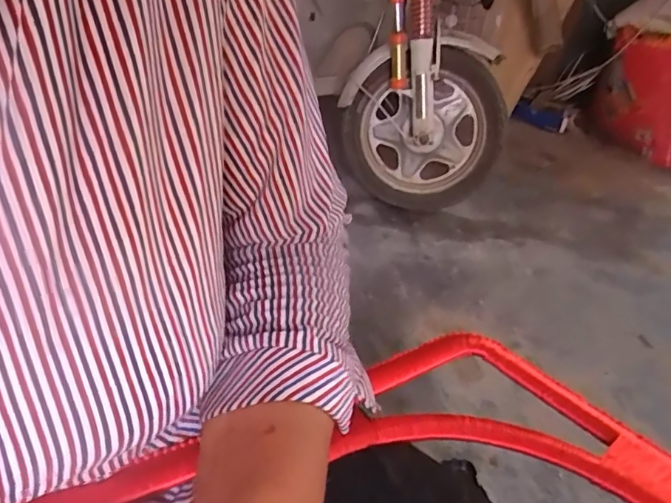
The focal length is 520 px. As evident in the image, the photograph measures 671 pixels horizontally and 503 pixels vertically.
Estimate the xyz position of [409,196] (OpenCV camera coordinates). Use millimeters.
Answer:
(203, -151, 1419)

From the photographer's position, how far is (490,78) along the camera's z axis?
1.312m

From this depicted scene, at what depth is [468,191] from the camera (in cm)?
139.6

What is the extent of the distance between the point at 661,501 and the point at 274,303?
0.221 m

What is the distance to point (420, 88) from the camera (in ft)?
4.065

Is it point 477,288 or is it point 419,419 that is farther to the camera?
point 477,288

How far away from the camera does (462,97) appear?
133.6cm

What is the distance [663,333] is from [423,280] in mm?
495

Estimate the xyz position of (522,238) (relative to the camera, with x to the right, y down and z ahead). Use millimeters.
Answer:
(506, -35, 1402)

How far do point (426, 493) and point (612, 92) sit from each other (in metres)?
2.413

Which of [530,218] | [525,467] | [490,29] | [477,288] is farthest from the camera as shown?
[490,29]

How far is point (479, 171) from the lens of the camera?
1379mm

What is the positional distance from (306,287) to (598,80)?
8.181 feet

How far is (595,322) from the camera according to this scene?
117.1 cm

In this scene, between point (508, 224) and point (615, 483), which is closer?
point (615, 483)

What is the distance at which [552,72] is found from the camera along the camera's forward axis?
7.750 ft

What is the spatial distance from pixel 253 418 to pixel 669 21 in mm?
2521

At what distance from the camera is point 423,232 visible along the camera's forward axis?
131.9cm

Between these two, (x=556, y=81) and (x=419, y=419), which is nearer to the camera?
(x=419, y=419)

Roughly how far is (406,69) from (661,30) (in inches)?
57.44

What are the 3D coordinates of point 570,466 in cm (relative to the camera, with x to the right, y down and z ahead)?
(13.0, 11.9, 28.7)

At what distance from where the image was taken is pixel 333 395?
0.259 meters

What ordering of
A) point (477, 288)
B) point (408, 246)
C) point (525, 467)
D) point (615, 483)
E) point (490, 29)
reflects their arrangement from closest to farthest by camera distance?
point (615, 483)
point (525, 467)
point (477, 288)
point (408, 246)
point (490, 29)
